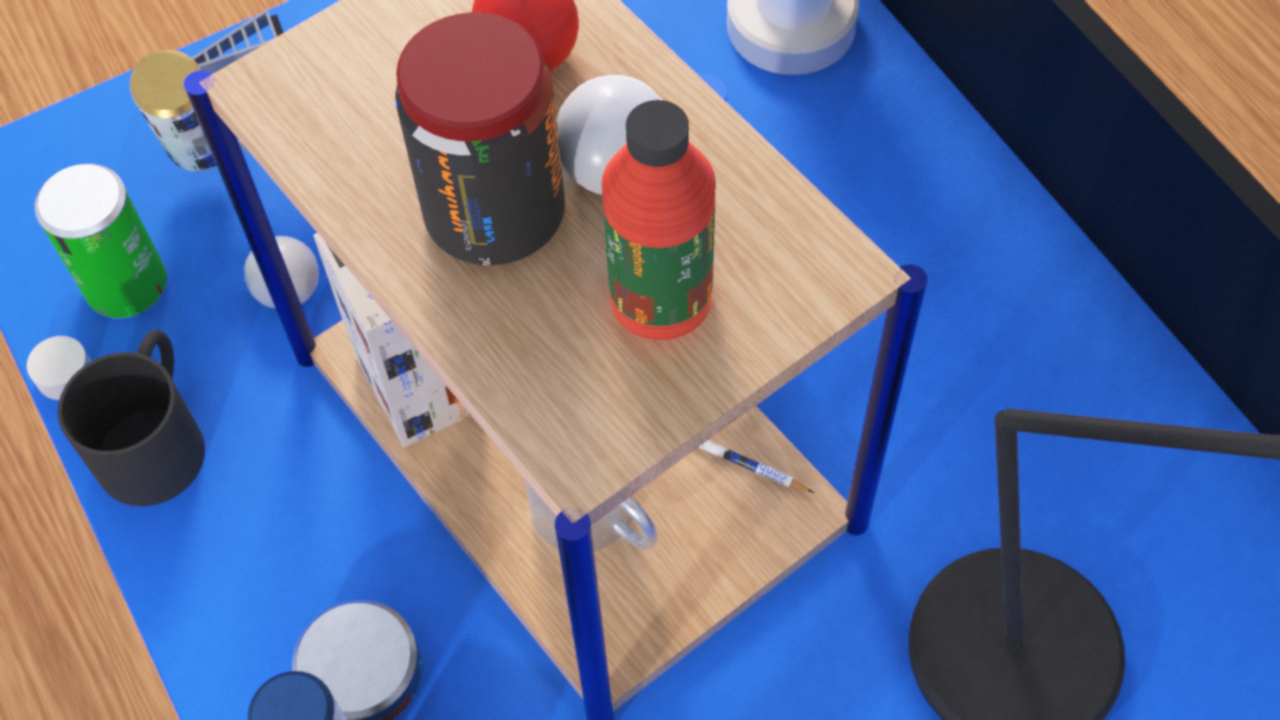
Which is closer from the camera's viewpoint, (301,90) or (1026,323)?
(301,90)

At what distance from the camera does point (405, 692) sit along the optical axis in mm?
1118

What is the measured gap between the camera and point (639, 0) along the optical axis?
4.764 ft

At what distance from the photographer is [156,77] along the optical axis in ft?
3.965

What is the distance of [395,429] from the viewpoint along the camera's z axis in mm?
1213

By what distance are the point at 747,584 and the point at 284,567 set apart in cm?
33.5

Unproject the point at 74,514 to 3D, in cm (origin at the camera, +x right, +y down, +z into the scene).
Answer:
(-74.4, 20.3, 217.0)

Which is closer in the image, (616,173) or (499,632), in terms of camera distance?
(616,173)

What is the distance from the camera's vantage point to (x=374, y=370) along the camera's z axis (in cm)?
114.8

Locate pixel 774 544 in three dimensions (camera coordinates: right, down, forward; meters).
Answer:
(0.096, 0.131, 1.175)

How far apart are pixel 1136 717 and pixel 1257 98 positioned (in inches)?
62.72

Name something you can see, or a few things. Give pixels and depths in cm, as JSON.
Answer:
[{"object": "jar", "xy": [481, 137], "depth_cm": 82.0}]

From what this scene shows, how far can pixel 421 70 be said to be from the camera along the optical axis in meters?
0.828

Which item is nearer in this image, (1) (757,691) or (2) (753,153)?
(2) (753,153)

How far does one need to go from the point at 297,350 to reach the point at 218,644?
0.229 metres

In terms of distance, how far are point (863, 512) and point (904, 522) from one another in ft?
0.176

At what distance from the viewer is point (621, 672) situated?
1.131 m

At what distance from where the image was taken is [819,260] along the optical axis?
0.918 m
